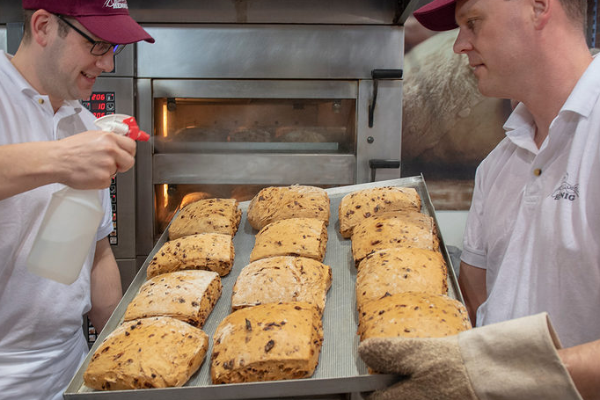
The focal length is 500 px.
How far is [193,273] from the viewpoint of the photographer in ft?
5.27

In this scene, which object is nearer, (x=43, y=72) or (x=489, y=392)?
(x=489, y=392)

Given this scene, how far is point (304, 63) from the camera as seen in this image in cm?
273

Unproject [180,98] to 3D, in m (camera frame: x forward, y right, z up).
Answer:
(2.79, -0.67, 0.56)

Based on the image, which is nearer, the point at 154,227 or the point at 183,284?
the point at 183,284

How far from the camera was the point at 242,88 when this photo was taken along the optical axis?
2735 millimetres

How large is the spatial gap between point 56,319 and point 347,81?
1.89 metres

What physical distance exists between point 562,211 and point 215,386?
891mm

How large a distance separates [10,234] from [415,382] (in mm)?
1181

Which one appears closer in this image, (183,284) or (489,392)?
(489,392)

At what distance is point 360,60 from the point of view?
9.01 feet

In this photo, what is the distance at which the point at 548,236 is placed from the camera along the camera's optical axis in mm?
1219

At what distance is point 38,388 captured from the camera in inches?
61.3

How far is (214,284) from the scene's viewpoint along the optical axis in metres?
1.59

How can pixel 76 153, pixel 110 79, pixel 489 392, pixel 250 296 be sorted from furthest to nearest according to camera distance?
pixel 110 79
pixel 250 296
pixel 76 153
pixel 489 392

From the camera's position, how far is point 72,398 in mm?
1144

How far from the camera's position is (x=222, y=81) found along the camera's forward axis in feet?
8.98

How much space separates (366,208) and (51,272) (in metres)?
1.13

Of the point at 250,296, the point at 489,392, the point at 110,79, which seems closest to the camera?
the point at 489,392

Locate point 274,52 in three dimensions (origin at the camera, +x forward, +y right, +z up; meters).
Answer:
(2.73, -0.14, 0.81)

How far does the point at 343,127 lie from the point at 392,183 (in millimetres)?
710

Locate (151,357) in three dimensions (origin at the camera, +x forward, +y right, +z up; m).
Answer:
(1.21, -0.36, -0.38)

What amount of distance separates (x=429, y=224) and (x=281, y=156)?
118 cm
